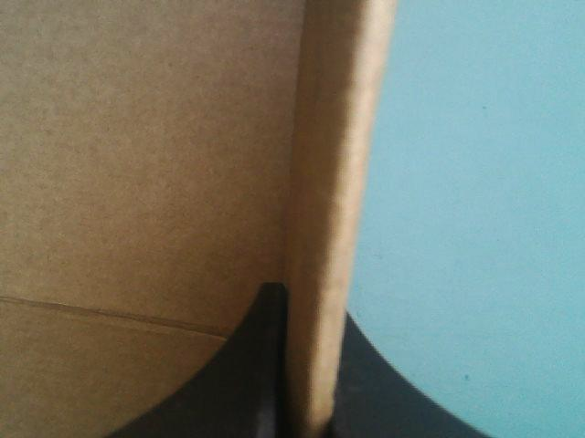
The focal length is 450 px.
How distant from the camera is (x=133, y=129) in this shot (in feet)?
0.488

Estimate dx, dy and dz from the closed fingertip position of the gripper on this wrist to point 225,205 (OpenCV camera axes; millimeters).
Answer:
(-24, -29, 31)

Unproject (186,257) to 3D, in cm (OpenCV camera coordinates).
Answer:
(-3.6, 2.1, 15.5)

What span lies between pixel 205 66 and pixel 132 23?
0.026 metres

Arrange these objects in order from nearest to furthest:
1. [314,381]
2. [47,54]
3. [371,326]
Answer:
[314,381] < [47,54] < [371,326]

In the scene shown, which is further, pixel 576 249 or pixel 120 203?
pixel 576 249

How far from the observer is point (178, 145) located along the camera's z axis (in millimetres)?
150

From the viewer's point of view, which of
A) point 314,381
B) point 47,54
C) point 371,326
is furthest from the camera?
point 371,326

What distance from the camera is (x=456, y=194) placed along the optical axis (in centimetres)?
28.9

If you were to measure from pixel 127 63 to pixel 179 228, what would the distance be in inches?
2.20

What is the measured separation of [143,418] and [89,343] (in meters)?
0.110

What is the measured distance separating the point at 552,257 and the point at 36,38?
302mm

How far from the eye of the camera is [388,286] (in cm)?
28.0

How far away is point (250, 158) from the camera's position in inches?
5.97

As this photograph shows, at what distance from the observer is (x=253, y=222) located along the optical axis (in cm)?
15.4

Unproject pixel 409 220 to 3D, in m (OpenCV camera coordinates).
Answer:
(0.074, 0.014, 0.285)

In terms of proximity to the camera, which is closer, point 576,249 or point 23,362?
point 23,362

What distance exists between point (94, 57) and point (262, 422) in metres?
0.126

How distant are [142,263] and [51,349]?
0.145ft

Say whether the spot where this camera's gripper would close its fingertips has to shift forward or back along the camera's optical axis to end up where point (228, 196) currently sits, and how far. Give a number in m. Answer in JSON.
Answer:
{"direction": "forward", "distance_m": 0.031}

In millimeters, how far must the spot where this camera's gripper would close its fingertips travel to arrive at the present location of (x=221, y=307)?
45

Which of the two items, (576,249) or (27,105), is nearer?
(27,105)

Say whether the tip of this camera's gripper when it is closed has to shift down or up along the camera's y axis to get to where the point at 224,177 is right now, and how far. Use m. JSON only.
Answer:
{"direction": "up", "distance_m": 0.039}

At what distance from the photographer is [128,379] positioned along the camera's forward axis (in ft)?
0.522

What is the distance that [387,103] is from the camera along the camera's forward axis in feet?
0.954

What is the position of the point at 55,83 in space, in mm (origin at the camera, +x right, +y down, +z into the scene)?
(-76, -37, 146)

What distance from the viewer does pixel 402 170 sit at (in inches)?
11.34
